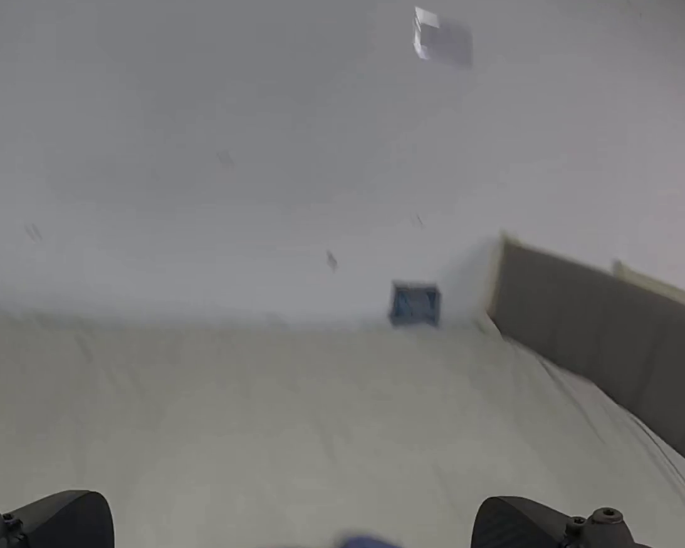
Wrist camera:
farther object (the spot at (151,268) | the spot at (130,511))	the spot at (151,268)
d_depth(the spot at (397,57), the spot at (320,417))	44.3 centimeters
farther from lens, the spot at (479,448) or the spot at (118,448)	the spot at (479,448)
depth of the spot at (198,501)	36.1 centimeters
